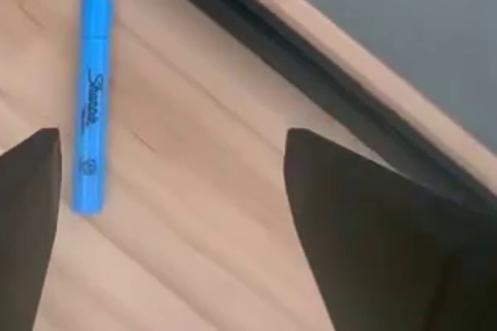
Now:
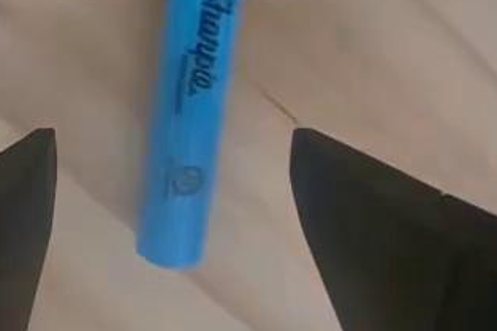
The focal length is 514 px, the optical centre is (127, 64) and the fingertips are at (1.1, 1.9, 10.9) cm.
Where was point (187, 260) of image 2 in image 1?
[96, 209]
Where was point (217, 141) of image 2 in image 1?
[102, 148]
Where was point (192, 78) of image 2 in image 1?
[87, 119]
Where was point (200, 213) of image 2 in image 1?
[98, 184]
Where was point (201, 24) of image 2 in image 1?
[90, 95]
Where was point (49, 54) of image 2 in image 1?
[24, 116]
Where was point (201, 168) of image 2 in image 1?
[95, 161]
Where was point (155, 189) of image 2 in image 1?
[76, 173]
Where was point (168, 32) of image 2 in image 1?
[77, 101]
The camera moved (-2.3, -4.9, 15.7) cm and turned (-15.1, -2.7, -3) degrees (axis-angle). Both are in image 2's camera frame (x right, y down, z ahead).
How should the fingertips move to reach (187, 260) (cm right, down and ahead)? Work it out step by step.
Same point in image 1: (96, 209)
Lens distortion: small
With the camera's turn undone = (96, 209) rotated by (15.1, 2.7, 3) degrees = (117, 69)
Disparity in y = 69 - 260 = -191 px
Pixels from centre = 69 - 64 = 5 px
Depth = (focal length * move down - pixels from centre * move ahead) / disparity = (514 * (-4.9) - 5 * 15.7) / (-191) = (-2518.6 - 78.5) / (-191) = -2597.1 / (-191) = 13.6 cm
Right of the camera = (x - centre x) * depth / focal length = (187 - 127) * 13.6 / 514 = 1.6 cm
Down from the camera = (y - centre y) * depth / focal length = (260 - 64) * 13.6 / 514 = 5.2 cm
From the fingertips = (right, down, depth) - fingertips = (1.6, 5.2, 13.6) - (1.1, 1.9, 10.9) = (0.5, 3.3, 2.7) cm
Would closing now pinch that exact spot? no
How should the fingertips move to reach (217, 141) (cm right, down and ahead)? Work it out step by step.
Same point in image 1: (102, 148)
Lens distortion: small
With the camera's turn undone = (102, 148) rotated by (15.1, 2.7, 3) degrees = (126, 11)
Disparity in y = 11 - 141 = -130 px
Pixels from centre = 11 - 64 = -53 px
Depth = (focal length * move down - pixels from centre * move ahead) / disparity = (514 * (-4.9) - (-53) * 15.7) / (-130) = (-2518.6 - (-832.1)) / (-130) = -1686.5 / (-130) = 13.0 cm
Right of the camera = (x - centre x) * depth / focal length = (217 - 127) * 13.0 / 514 = 2.3 cm
Down from the camera = (y - centre y) * depth / focal length = (141 - 64) * 13.0 / 514 = 1.9 cm
From the fingertips = (right, down, depth) - fingertips = (2.3, 1.9, 13.0) - (1.1, 1.9, 10.9) = (1.2, 0.0, 2.1) cm
Would closing now pinch that exact spot? no
